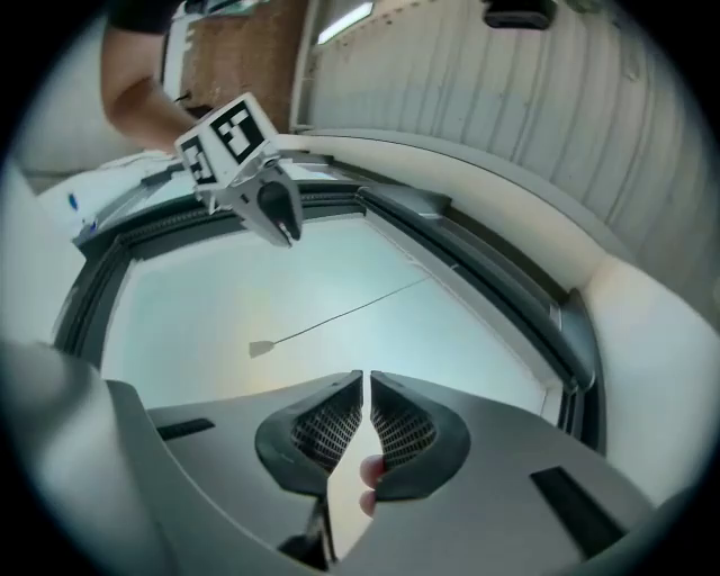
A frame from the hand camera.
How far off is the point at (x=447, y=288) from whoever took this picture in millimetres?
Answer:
405
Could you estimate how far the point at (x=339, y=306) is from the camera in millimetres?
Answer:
307
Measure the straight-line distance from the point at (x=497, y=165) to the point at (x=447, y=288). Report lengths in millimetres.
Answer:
998
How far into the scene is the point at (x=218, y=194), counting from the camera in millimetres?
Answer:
145
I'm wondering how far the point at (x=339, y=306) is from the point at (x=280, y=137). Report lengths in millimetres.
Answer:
3093
